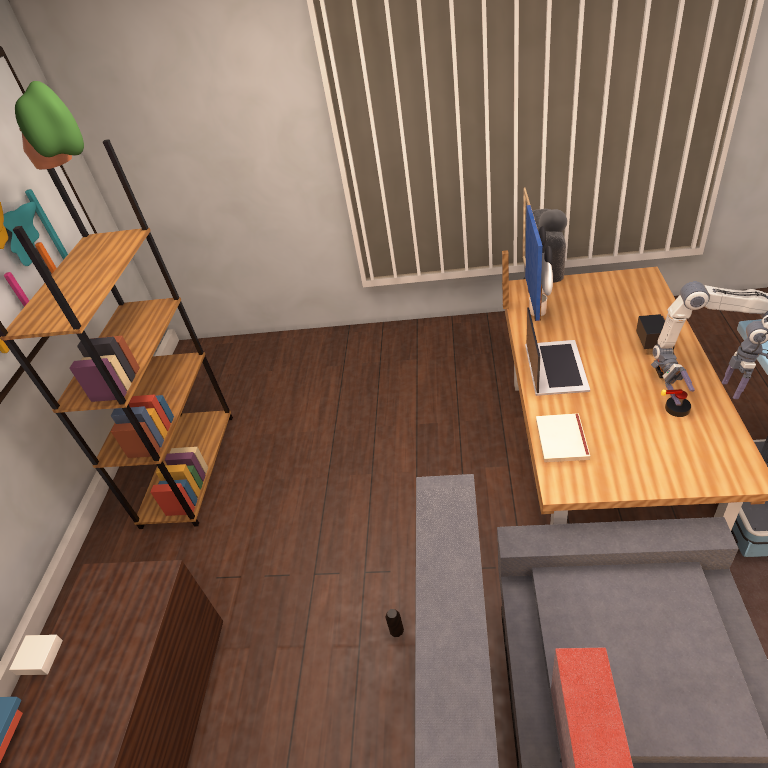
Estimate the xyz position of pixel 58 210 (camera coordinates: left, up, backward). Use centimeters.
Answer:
(177.5, 94.6, -327.0)

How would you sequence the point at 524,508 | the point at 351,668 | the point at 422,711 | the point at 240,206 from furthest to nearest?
the point at 240,206, the point at 524,508, the point at 351,668, the point at 422,711

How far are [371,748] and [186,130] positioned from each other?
11.321ft

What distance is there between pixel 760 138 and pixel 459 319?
6.975 ft

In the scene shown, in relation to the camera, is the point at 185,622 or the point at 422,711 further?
the point at 185,622

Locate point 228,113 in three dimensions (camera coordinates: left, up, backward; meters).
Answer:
(0.925, 1.609, -3.567)

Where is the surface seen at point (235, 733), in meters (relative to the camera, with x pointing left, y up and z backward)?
(0.629, -1.480, -2.539)

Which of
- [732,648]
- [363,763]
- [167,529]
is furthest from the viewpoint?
[167,529]

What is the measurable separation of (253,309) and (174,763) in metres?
3.001

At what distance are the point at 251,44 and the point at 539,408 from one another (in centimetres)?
252.6

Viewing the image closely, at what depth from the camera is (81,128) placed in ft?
12.024

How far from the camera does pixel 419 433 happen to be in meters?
3.657

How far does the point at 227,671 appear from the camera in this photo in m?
2.740

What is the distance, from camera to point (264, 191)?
3.890m

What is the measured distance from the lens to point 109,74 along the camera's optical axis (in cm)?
344.8

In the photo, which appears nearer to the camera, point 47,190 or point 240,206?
point 47,190

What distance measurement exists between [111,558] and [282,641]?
1160 mm

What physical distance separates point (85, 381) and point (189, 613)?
3.678 ft

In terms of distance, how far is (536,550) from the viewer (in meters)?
2.304

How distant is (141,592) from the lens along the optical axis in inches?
96.02

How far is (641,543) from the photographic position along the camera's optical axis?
226.4cm

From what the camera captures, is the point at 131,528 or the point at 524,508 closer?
the point at 524,508

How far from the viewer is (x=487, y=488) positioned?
10.776 ft
